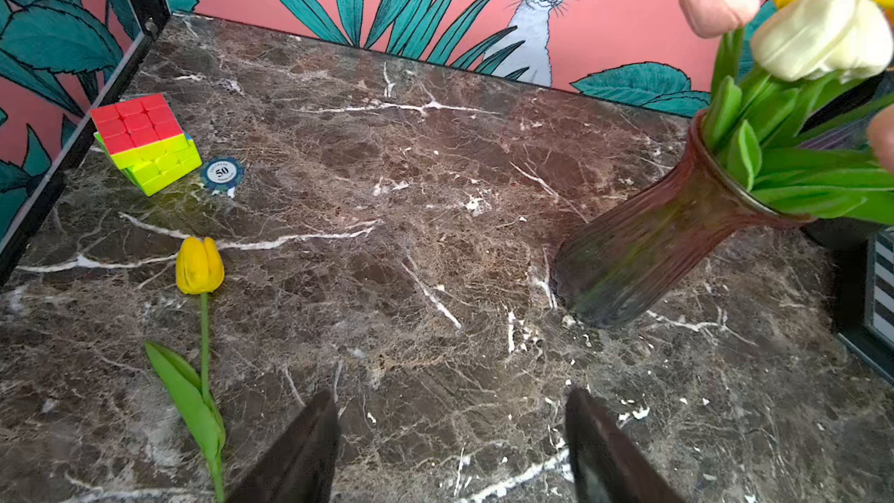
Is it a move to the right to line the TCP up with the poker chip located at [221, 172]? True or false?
false

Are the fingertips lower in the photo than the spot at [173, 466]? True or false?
false

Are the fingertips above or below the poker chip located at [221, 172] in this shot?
below

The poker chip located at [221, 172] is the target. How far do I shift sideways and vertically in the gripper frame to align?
0.233 m left / 0.060 m down

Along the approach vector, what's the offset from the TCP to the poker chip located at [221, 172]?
roughly 0.288 m

